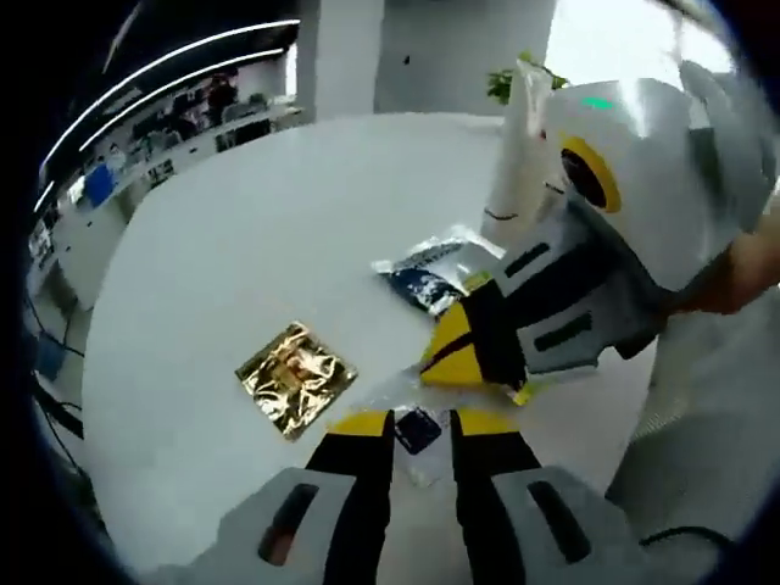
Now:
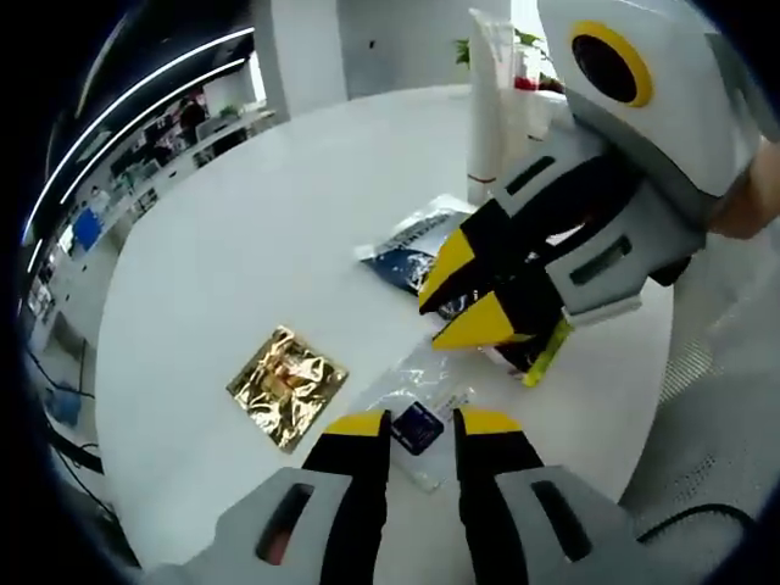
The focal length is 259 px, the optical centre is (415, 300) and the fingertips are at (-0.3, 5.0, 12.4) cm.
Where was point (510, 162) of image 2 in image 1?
[525, 204]
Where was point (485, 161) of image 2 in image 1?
[504, 201]
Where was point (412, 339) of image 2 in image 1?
[417, 352]
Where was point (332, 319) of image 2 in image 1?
[346, 323]
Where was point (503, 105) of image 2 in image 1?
[529, 151]
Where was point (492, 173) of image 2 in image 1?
[509, 212]
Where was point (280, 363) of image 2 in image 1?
[292, 356]
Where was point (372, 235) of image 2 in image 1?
[390, 252]
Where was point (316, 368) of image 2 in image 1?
[327, 365]
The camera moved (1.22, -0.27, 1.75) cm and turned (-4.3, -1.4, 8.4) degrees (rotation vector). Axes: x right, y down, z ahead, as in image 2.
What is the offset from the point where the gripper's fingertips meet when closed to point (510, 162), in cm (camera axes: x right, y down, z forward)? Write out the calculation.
Same point in image 1: (525, 204)
Lens distortion: too large to triangulate
Depth ≈ 19.1 cm
Right of the camera ≈ 8.2 cm
Down from the camera ≈ -12.0 cm
Offset = (right, down, depth) - fingertips = (8.2, -12.0, 19.1) - (-0.3, 5.0, 12.4) = (8.5, -17.0, 6.7) cm
Between the fingers? no
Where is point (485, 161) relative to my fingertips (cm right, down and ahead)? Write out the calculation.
Same point in image 1: (504, 201)
Lens distortion: too large to triangulate
Depth ≈ 18.9 cm
Right of the camera ≈ 5.9 cm
Down from the camera ≈ -11.7 cm
Offset = (right, down, depth) - fingertips = (5.9, -11.7, 18.9) - (-0.3, 5.0, 12.4) = (6.2, -16.7, 6.5) cm
Between the fingers? no
